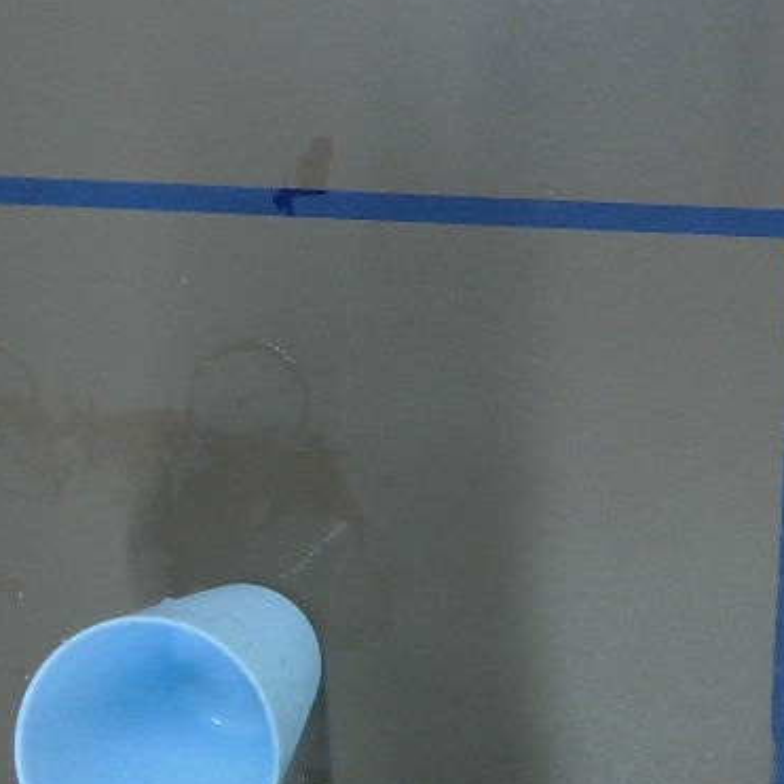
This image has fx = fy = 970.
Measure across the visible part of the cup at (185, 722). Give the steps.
Real size: about 8.0 cm
Opposite edges: (17, 722), (303, 722)
Apparent size = 303 - 17 = 286 px
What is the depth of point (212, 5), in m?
0.357
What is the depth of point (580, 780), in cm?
35.4
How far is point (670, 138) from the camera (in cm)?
35.0
